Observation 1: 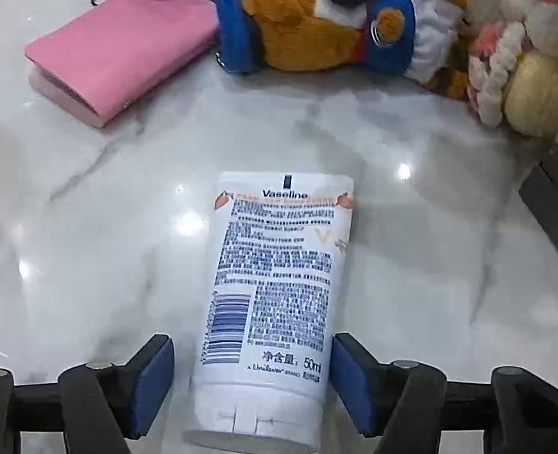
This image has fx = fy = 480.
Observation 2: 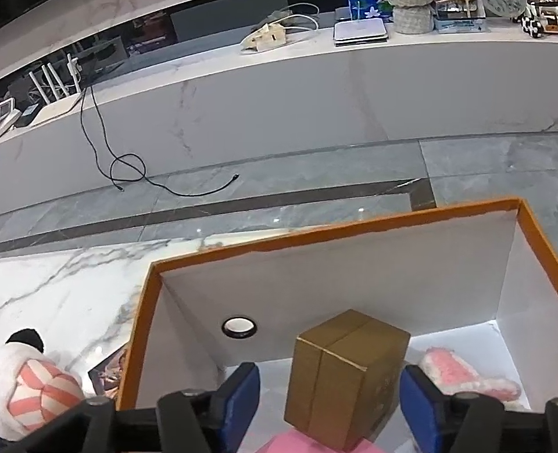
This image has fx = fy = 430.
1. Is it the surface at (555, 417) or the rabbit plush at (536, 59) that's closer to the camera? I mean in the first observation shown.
surface at (555, 417)
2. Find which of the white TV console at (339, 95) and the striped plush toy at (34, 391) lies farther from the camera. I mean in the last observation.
white TV console
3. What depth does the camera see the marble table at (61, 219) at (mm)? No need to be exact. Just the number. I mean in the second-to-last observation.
188
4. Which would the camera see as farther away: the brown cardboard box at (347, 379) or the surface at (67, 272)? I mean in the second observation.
surface at (67, 272)
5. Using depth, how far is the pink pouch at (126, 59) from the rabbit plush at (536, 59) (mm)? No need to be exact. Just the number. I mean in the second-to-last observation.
200
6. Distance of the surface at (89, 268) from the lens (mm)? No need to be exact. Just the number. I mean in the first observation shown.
176
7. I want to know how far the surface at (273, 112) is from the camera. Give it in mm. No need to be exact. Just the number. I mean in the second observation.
1185
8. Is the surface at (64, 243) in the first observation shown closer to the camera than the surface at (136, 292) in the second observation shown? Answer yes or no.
Yes.
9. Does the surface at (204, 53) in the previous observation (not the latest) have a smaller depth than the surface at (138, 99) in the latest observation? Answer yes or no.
Yes.
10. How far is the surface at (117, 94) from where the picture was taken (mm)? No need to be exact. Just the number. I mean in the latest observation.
1222
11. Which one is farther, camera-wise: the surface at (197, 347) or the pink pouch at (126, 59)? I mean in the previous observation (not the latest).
pink pouch at (126, 59)
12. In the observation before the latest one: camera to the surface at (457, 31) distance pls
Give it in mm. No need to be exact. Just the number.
224
